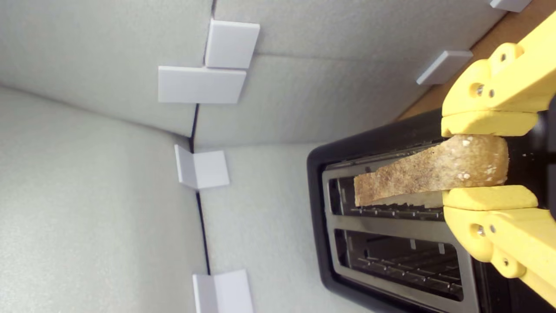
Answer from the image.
Estimate the distance that separates the surface at (32, 99) and the surface at (299, 74). I need it in centimeters. Format: JSON Answer: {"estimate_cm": 32.8}
Measure the surface at (252, 85) to the surface at (49, 231), straight line. I need it in centimeters. Format: JSON Answer: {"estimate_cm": 29.1}
Out of the surface at (151, 195) and the surface at (49, 231), which one is the farther away? Format: JSON Answer: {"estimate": "surface at (151, 195)"}
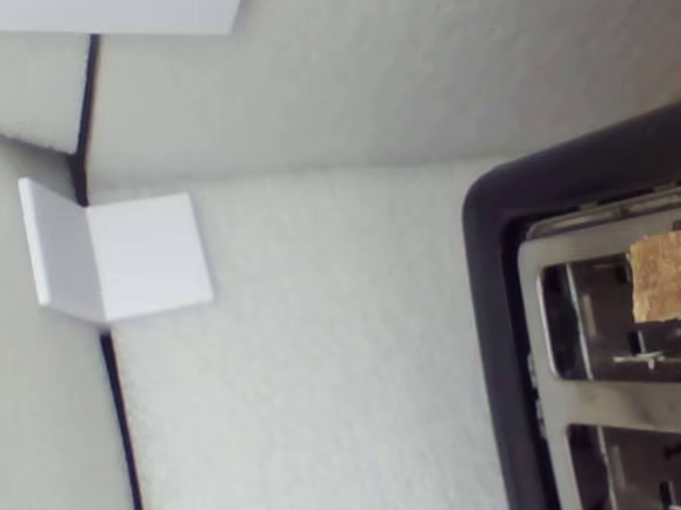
Estimate the distance that separates the surface at (72, 383) and the surface at (272, 55). I need it in centimeters. Format: JSON Answer: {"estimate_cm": 17.2}
Measure the surface at (201, 299) to the surface at (4, 347), straight line. I need it in centimeters. Format: JSON Answer: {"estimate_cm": 9.0}
Out of the surface at (72, 383) and the surface at (249, 4), which one is the farther away? Format: JSON Answer: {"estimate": "surface at (72, 383)"}
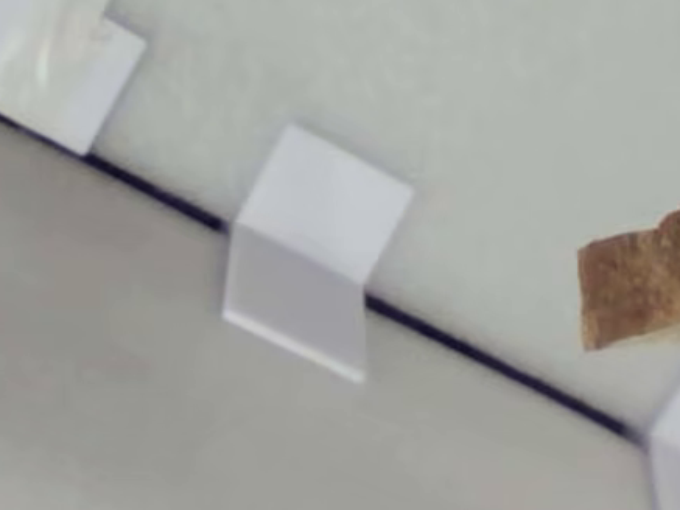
Estimate the distance that separates the surface at (481, 293) and the surface at (403, 437). I need it in centimeters. Format: JSON Answer: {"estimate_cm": 9.5}
Measure the surface at (19, 347) to the surface at (536, 61), straight line. I need it in centimeters. Format: JSON Answer: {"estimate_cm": 28.0}
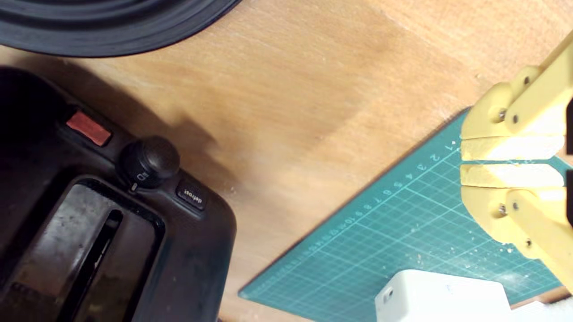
Estimate the distance that separates the surface at (305, 188) and the round dial at (148, 161). I need it in centimeters. Format: JSON Answer: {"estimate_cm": 15.5}
Measure the surface at (406, 274) to the surface at (344, 291), straight line. I need it in centimeters. Format: JSON Answer: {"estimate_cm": 10.1}
